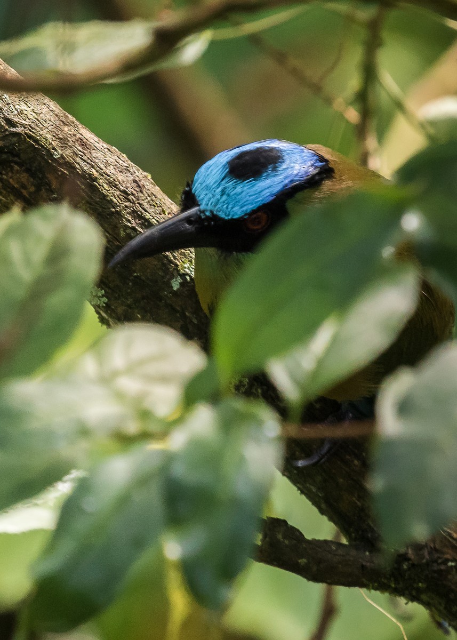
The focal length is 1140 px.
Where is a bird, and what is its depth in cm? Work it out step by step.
Position in the image: (263, 208)
Edge pixels: (197, 175), (427, 351)
Size in the image = sqrt((427 - 197)^2 + (351 - 175)^2) = 290 px
Actual size ≈ 9.5 cm
Distance = focal length * actual size / size in the image = 1140 * 9.5 / 290 = 37.3 cm
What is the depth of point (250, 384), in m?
0.34
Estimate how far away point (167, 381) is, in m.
0.21
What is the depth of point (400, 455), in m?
0.20
